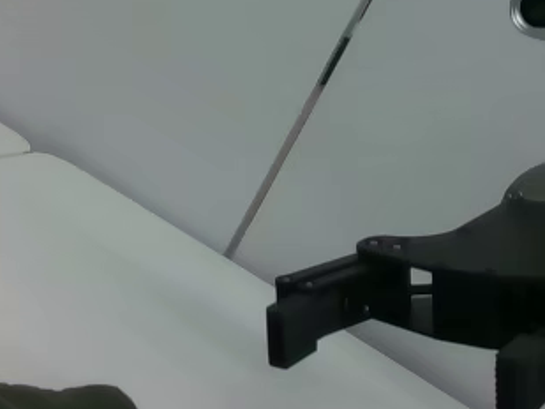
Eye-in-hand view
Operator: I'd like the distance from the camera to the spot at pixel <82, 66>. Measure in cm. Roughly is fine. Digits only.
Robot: 81
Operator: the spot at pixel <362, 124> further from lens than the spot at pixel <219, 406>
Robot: yes
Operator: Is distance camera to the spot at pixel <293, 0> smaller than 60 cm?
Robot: no
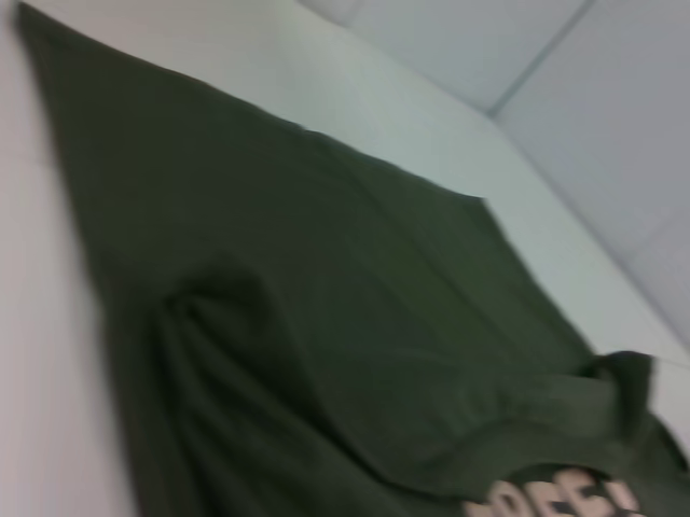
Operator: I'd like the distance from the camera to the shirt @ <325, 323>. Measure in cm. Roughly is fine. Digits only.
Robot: 38
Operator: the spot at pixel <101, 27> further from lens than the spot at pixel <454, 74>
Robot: no
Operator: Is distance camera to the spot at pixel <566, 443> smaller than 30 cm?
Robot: no
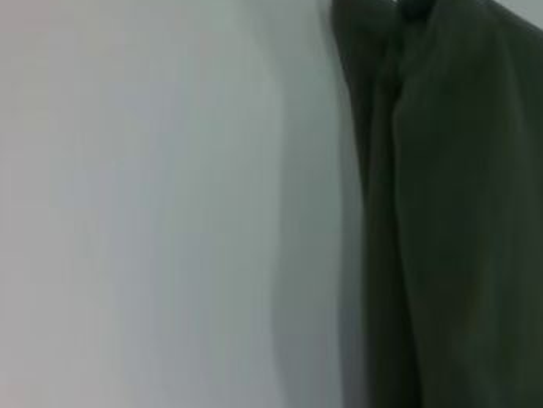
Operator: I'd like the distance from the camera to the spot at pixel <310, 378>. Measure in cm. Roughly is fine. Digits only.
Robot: 21
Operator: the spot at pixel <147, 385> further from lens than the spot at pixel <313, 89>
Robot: no
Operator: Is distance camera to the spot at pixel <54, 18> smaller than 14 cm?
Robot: no
